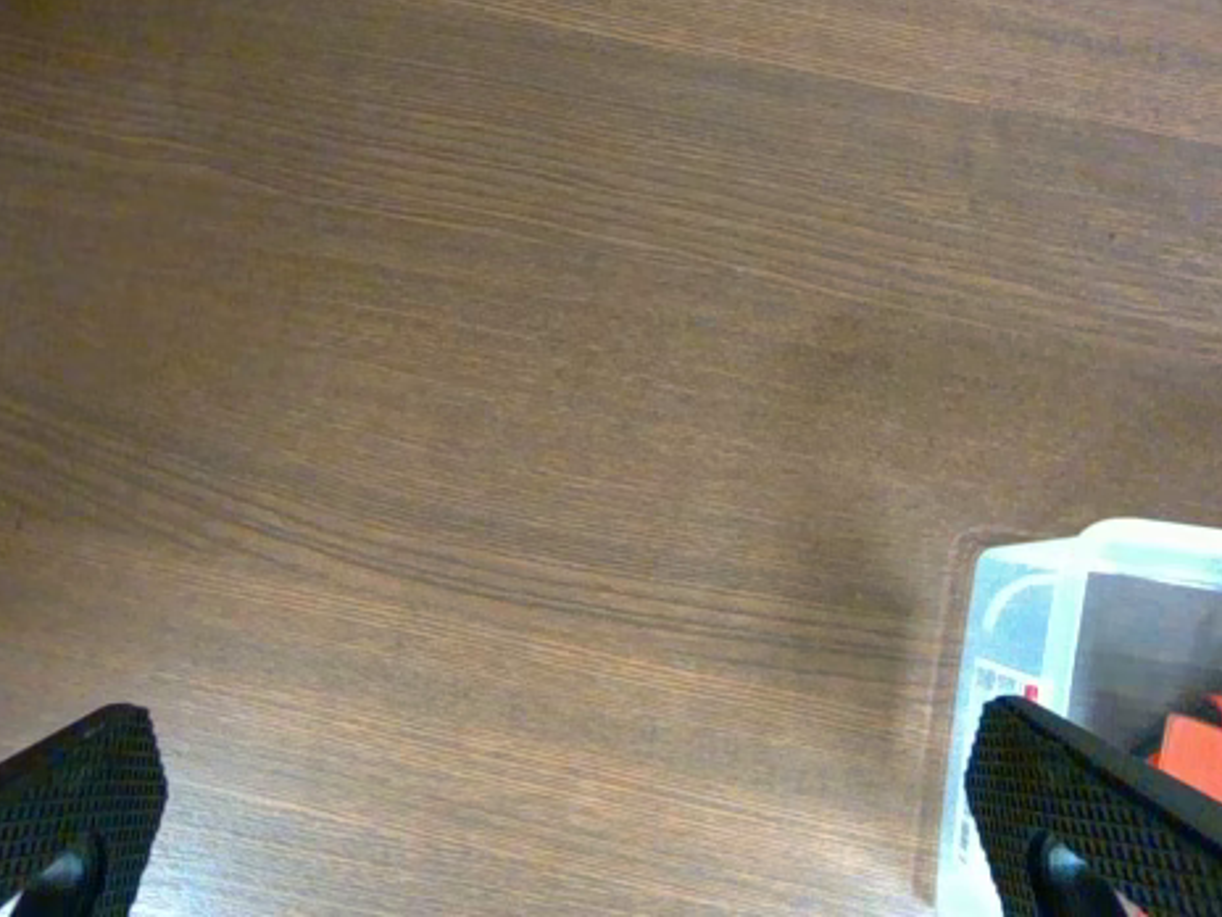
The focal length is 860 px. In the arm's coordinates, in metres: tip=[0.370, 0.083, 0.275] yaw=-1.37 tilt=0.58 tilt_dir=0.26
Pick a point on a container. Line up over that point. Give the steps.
Container: at (1123, 612)
Spot straight below the gripper: (592, 603)
Gap right in the image: about 0.232 m
Gap up in the image: about -0.002 m
Image right, in the arm's axes = (cos(yaw), sin(yaw)) = (cos(-1.37), sin(-1.37)) = (0.199, -0.980)
Image up, in the arm's axes = (-sin(yaw), cos(yaw)) = (0.980, 0.199)
Move = gap right * image right + gap up * image up = 0.232 * (0.199, -0.980) + (-0.002) * (0.980, 0.199) = (0.044, -0.228) m
Goal = tip + move = (0.370, 0.083) + (0.044, -0.228) = (0.414, -0.145) m
Length of the move = sqrt(0.044^2 + (-0.228)^2) = 0.232 m
Lined up to begin with (within 0.02 m)? 0.232 >= 0.02, so no
